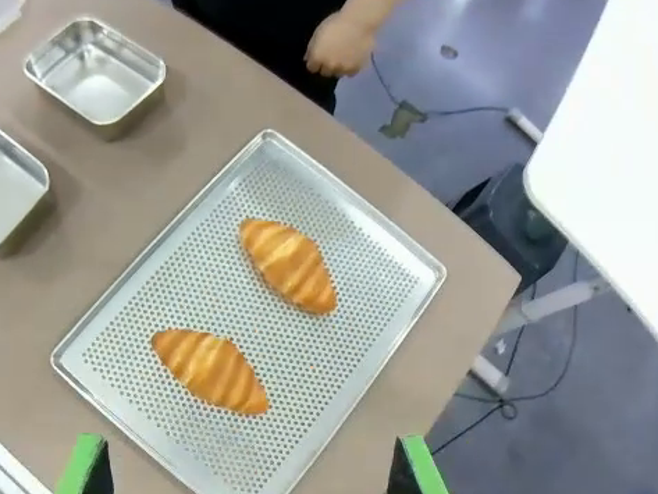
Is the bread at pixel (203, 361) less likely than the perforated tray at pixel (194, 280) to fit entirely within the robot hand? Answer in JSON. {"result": "no"}
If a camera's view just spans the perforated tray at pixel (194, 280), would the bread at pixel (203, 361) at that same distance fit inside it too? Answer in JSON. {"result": "yes"}
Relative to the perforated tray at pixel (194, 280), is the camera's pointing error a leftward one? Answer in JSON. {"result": "no"}
